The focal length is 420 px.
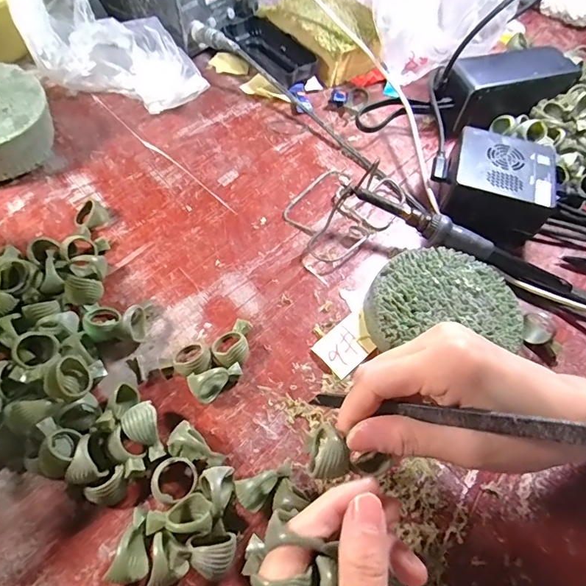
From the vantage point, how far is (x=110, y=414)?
23.5 cm

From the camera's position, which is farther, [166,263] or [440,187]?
[440,187]

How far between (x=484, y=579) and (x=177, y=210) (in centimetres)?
32.0

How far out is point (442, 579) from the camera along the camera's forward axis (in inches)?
8.80

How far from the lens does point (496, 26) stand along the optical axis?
39.0cm

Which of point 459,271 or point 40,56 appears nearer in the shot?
point 459,271

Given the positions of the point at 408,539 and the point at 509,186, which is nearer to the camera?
the point at 408,539

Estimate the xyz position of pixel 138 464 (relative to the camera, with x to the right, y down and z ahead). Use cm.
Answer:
(-8.4, 9.3, 23.1)

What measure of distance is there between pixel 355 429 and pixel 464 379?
0.176 feet

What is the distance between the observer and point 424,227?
0.318 metres

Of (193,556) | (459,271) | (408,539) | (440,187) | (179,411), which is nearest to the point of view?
(193,556)

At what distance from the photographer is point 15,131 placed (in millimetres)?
321

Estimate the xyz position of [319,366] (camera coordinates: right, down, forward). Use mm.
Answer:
(18, 50, 282)

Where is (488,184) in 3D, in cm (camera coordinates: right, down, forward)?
(14.9, -8.3, 31.4)

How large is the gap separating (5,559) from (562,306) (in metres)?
0.382

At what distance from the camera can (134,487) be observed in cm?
23.9

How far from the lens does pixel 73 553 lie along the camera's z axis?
223 mm

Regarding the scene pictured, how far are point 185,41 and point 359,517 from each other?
45.0 centimetres

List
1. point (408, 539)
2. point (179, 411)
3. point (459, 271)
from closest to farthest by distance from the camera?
point (408, 539) < point (179, 411) < point (459, 271)

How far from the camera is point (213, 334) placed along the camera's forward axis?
29.0 centimetres

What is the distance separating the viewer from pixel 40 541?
0.735 ft

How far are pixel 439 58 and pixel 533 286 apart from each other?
0.266 meters

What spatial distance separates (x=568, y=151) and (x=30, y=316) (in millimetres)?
457
